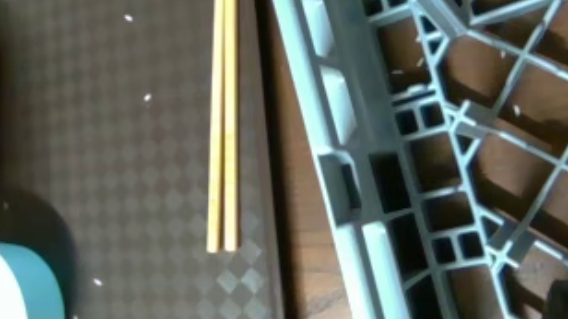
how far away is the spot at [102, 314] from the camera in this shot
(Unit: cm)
The camera sees the spot at [102, 314] at a depth of 41.9 centimeters.

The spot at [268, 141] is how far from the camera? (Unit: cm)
The distance between the lens and the spot at [268, 141] is 36.5 centimeters.

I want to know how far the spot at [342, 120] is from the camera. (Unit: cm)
Along the camera's viewing axis, the spot at [342, 120] is 25.9 centimeters out.

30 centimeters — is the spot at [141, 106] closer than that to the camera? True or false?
false

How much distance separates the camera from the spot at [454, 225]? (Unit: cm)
The camera sees the spot at [454, 225] at a depth of 31.1 centimeters.

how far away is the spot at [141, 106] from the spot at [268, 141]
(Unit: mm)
Measured point to point, the spot at [268, 141] and the spot at [141, 106] are 100 millimeters apart.

